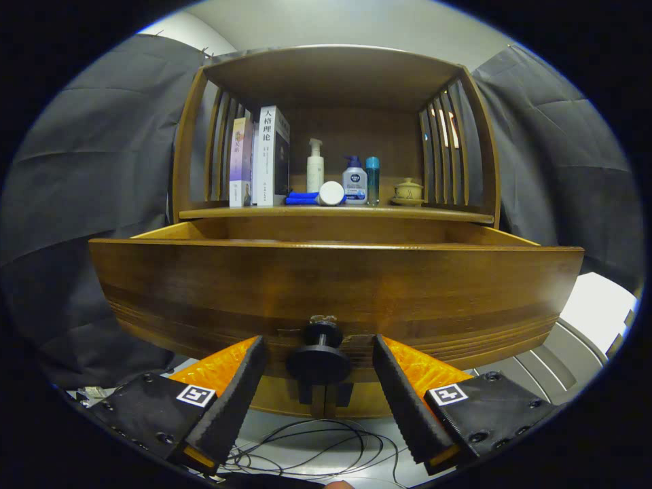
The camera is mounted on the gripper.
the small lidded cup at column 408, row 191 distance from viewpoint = 52.9 cm
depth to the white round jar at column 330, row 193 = 32.1 cm
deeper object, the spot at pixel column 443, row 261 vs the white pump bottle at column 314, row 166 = the white pump bottle at column 314, row 166
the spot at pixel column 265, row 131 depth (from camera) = 42.0 cm
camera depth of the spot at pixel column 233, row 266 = 14.0 cm
